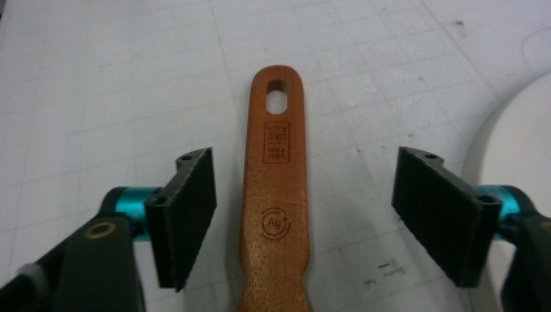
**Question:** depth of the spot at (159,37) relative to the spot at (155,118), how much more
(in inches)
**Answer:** roughly 1.0in

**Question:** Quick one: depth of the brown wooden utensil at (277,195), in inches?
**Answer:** roughly 4.1in

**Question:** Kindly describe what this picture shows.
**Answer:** The picture shows a utensil handle with a slot near its end and engraved markings, lying on a light surface marked with faint lines, with a gripper's fingers on either side and a white rounded object at the right edge.

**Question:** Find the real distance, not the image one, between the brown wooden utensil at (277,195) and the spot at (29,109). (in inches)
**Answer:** roughly 5.1in

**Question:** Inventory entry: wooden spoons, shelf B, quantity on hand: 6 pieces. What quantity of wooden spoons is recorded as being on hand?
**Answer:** 6 pieces

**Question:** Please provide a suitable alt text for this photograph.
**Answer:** A wooden handle lies on a pale, gridded surface between two dark gripper fingers.

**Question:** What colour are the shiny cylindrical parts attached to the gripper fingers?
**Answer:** They are a bright turquoise blue.

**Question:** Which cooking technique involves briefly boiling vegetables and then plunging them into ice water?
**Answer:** Blanching

